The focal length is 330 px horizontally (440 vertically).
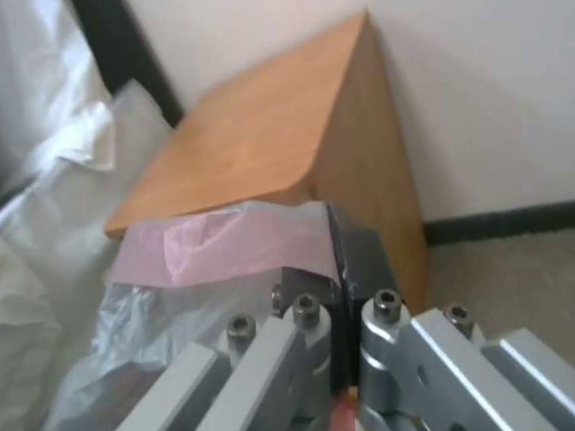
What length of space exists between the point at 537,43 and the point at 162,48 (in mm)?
702

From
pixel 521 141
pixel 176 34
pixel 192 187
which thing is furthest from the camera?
pixel 176 34

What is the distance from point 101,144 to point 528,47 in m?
0.726

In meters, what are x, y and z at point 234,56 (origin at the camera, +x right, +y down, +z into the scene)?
(-0.108, -0.245, 0.668)

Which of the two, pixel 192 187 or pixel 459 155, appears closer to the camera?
pixel 192 187

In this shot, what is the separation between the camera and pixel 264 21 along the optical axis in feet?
1.990

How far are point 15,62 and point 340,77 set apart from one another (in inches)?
23.02

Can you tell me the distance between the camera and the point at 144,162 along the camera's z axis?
680mm

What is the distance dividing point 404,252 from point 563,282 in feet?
0.959

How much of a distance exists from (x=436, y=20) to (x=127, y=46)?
0.619m

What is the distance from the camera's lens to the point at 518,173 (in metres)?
0.598

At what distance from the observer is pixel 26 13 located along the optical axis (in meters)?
0.587

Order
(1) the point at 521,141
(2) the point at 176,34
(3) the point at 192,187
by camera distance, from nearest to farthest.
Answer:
(3) the point at 192,187 < (1) the point at 521,141 < (2) the point at 176,34

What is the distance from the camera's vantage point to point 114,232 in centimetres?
51.1

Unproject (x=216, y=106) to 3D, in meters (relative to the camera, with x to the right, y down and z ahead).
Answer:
(-0.135, -0.157, 0.624)

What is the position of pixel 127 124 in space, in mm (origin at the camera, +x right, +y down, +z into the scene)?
(-322, -138, 664)

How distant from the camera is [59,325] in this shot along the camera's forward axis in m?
0.478

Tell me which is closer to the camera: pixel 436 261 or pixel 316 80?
pixel 316 80

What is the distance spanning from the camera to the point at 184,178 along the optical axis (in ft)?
1.578

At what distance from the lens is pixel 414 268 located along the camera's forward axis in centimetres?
61.7

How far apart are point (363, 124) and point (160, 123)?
491mm

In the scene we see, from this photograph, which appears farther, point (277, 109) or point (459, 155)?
point (459, 155)

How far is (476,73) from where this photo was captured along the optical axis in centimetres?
52.8
